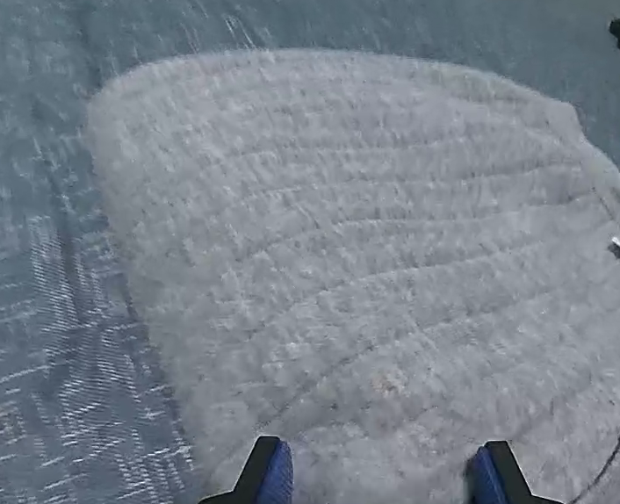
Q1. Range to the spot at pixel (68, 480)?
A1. 14.4 cm

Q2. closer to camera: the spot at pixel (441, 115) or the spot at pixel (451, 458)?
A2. the spot at pixel (451, 458)

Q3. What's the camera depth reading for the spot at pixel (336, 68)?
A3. 22.0 cm

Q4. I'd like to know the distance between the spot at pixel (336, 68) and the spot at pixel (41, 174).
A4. 13.2 cm

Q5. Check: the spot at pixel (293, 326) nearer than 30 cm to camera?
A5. yes

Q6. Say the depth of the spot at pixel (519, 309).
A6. 16.9 cm

